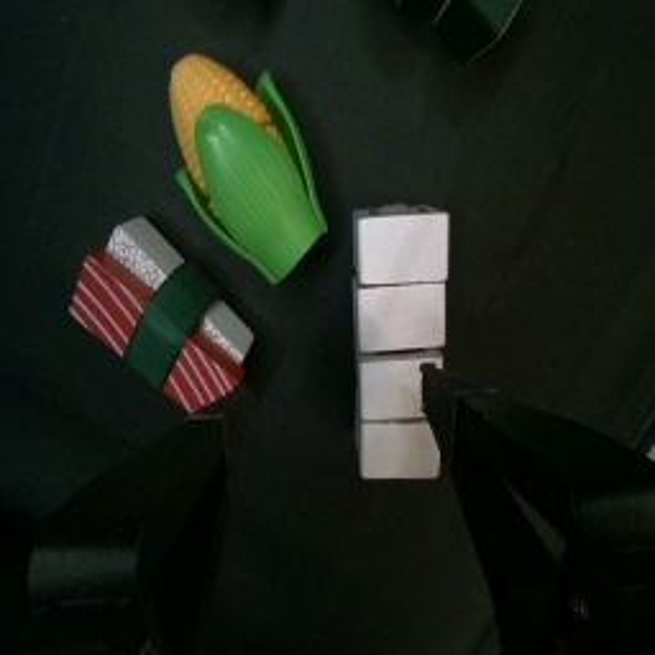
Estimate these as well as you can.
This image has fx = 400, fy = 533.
Q1. what is distance of the black counter @ (512, 154) to the camera
In mm, please.
A1. 188mm

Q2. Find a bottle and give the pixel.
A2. no bottle visible

